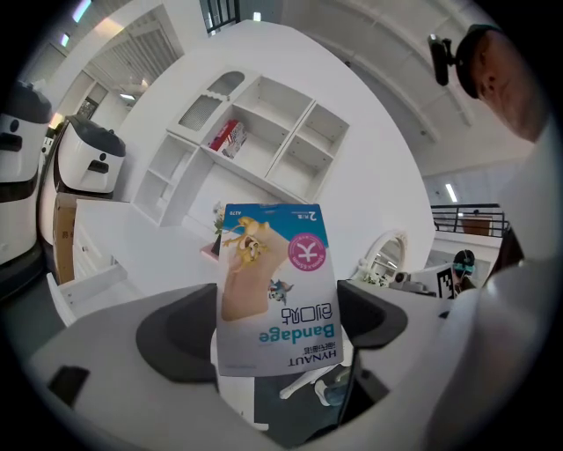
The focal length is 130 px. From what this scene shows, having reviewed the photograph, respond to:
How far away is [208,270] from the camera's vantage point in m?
0.556

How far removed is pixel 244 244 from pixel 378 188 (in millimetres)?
1318

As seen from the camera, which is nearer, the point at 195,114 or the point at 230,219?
the point at 230,219

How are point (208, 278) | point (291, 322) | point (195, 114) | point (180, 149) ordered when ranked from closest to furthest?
1. point (291, 322)
2. point (208, 278)
3. point (195, 114)
4. point (180, 149)

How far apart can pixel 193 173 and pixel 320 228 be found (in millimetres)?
859

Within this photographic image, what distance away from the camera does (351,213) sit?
0.983 meters

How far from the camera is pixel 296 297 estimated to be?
0.294ft

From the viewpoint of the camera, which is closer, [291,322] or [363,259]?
[291,322]

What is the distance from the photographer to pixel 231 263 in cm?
9.7

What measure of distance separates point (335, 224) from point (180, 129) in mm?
1209

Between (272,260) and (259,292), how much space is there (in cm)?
2.5

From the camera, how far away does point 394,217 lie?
105.3cm

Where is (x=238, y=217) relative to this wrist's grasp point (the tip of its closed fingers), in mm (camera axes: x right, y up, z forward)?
(-44, 59, 0)

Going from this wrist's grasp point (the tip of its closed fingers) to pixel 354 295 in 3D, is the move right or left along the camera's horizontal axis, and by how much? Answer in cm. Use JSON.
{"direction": "right", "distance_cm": 3.7}

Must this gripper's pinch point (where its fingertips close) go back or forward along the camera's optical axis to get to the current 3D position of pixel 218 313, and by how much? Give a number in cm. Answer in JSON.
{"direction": "back", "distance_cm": 2.9}

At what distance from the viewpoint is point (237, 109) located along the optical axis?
636mm

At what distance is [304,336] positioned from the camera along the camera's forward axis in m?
0.077

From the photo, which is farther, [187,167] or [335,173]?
[335,173]

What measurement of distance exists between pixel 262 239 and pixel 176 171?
112.2 cm

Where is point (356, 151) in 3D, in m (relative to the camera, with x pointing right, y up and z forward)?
(0.646, 0.607, 0.960)

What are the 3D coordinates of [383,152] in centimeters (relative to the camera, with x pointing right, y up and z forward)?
(98.2, 67.7, 99.9)

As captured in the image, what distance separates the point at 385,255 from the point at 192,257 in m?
1.521

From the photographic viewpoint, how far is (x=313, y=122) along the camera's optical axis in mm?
835

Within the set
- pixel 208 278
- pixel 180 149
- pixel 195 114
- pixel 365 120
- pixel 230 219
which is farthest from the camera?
pixel 365 120

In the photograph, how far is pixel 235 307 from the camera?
84mm

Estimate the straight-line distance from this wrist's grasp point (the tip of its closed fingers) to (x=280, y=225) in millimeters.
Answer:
52

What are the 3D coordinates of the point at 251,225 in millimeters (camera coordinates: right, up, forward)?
(-25, -1, 109)
